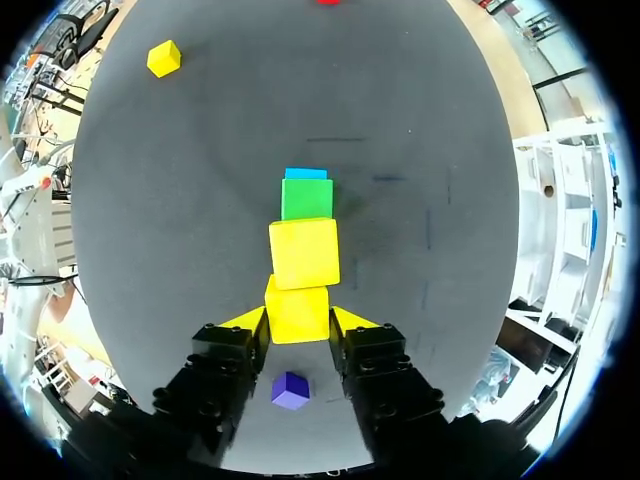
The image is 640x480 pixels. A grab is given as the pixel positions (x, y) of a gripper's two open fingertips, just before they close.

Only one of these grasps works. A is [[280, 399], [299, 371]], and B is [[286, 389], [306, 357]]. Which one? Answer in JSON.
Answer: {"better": "A", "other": "finger_hits_object"}

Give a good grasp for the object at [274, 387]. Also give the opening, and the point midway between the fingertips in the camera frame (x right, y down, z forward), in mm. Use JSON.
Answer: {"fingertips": [[269, 397], [306, 370]], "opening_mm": 67, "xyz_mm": [-22, 169, 190]}

